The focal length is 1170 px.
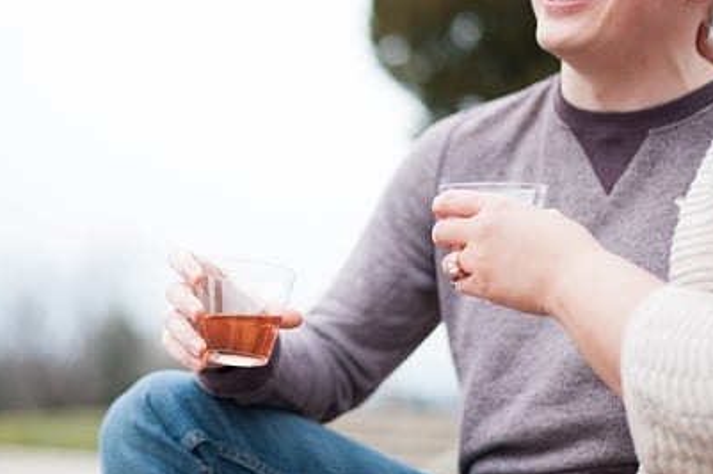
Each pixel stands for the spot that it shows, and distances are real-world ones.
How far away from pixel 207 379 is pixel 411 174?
64 centimetres

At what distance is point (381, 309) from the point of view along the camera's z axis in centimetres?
241

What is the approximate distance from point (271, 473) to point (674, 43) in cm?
109

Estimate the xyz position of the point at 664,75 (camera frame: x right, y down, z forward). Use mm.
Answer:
(572, -302, 2207)

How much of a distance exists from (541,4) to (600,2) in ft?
0.36

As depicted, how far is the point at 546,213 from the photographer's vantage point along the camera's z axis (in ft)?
4.61

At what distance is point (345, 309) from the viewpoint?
2.41m

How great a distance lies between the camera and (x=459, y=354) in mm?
2299

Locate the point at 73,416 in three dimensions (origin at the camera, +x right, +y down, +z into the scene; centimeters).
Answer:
(-281, 179, 1148)

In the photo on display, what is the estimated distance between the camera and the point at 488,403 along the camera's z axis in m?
2.20

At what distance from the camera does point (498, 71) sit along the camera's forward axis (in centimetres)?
1053

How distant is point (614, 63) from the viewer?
86.3 inches

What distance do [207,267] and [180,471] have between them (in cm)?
37

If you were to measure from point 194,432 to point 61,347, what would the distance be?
14131mm

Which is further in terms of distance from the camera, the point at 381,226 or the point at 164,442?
the point at 381,226

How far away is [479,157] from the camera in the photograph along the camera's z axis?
2.38 meters

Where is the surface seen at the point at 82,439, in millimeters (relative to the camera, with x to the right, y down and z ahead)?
(-2118, 1570, 8948)

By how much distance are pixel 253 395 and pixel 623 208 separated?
75 centimetres

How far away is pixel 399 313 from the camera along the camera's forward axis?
2.41 metres
